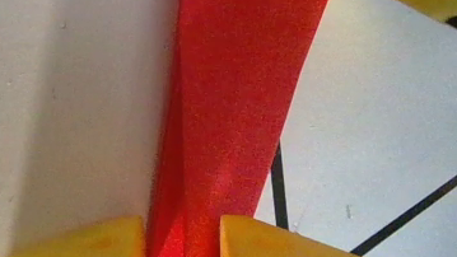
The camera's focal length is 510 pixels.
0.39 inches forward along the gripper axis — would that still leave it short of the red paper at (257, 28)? yes
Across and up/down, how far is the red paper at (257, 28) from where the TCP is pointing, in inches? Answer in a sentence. I'd say 0.6 inches right and 1.3 inches up.
